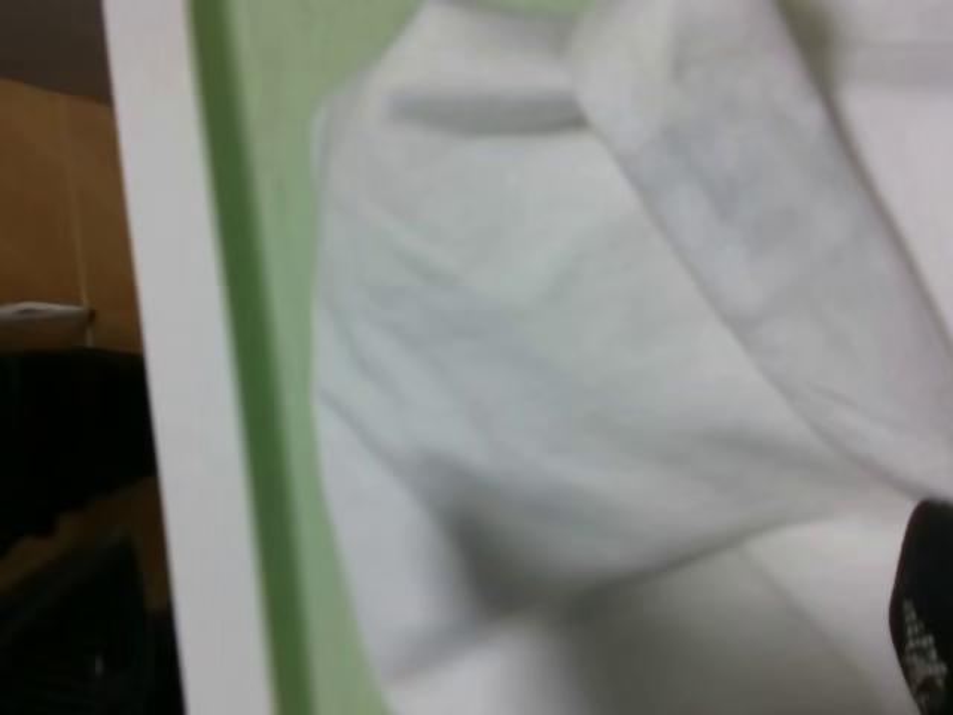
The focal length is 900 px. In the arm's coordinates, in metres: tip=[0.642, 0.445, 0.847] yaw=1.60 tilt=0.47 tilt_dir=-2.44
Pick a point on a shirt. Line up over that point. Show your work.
Shirt: pixel (566, 388)
Going straight down, the gripper lands at: (626, 466)
Error right in the image ≈ -0.014 m
Error up in the image ≈ 0.018 m
Image right, in the arm's axes = (cos(yaw), sin(yaw)) = (cos(1.60), sin(1.60)) = (-0.029, 1.000)
Image up, in the arm's axes = (-sin(yaw), cos(yaw)) = (-1.000, -0.029)
Move = error right · image right + error up · image up = -0.014 · (-0.029, 1.000) + 0.018 · (-1.000, -0.029) = (-0.018, -0.015) m
New position = tip + move = (0.642, 0.445) + (-0.018, -0.015) = (0.624, 0.430) m
Length of the move = √((-0.018)² + (-0.015)²) = 0.023 m
Lined up to begin with (within 0.02 m)? 0.023 ≥ 0.02, so no
